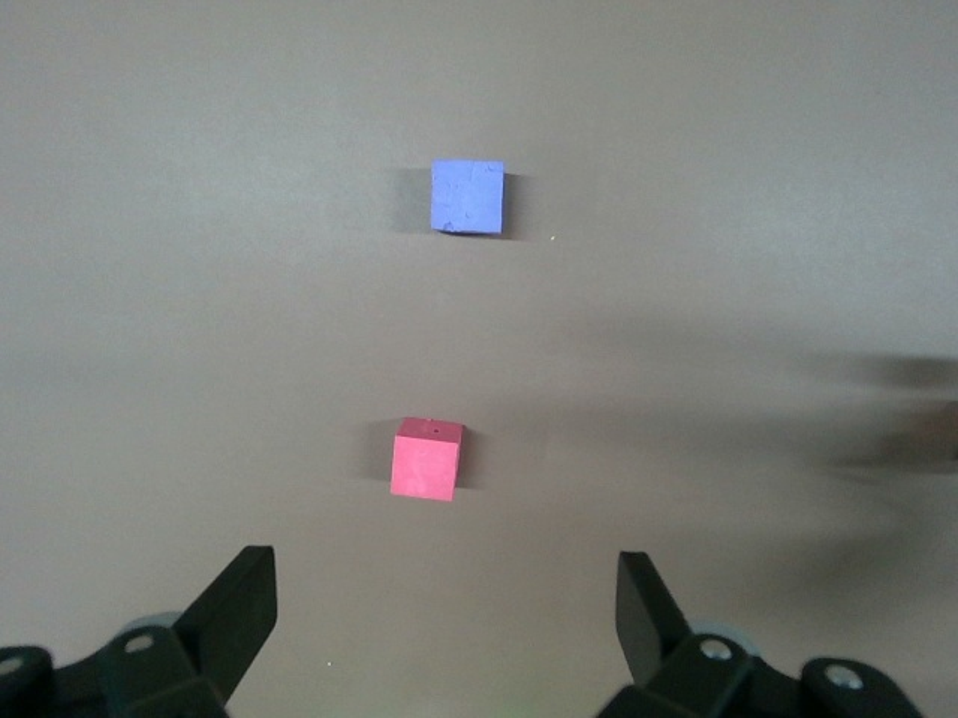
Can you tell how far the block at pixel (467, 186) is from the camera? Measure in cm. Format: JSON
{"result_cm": 49.3}
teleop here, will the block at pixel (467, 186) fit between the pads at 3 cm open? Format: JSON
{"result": false}
